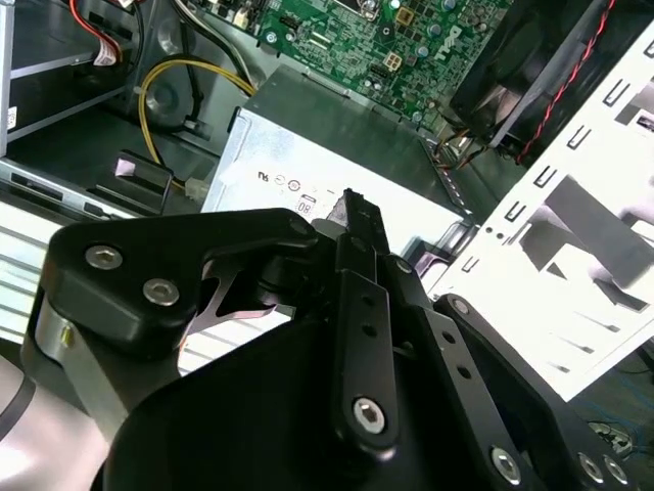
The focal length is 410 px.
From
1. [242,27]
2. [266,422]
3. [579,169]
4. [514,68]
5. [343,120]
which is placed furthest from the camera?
[579,169]

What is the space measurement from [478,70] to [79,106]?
27.0 cm

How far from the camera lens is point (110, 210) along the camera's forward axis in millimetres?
221

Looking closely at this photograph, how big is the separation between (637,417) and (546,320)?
190.8 cm

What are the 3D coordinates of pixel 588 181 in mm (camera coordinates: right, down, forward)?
(241, -56, 368)

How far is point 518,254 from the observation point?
0.42 meters

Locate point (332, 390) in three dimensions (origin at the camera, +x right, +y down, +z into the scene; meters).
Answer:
(0.001, 0.024, 0.065)

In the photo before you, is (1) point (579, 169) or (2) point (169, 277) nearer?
(2) point (169, 277)

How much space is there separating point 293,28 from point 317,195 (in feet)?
0.52

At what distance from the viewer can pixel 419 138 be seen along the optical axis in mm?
341

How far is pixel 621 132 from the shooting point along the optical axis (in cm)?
34.3

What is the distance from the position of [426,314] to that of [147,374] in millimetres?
62

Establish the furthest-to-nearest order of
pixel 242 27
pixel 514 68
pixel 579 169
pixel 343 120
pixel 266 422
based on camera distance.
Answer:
pixel 579 169 → pixel 242 27 → pixel 343 120 → pixel 514 68 → pixel 266 422

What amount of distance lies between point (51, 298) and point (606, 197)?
439 millimetres

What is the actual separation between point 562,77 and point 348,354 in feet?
0.58

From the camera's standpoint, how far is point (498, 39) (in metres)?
0.26

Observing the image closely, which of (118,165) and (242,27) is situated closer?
(118,165)

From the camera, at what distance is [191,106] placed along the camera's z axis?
1.141 ft

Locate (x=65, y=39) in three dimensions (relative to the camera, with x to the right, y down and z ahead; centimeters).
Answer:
(-17.0, -13.3, 26.1)

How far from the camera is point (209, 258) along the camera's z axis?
0.09m

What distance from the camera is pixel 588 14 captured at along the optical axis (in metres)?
0.17

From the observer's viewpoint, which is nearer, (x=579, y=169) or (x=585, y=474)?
(x=585, y=474)

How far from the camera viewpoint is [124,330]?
0.07 metres
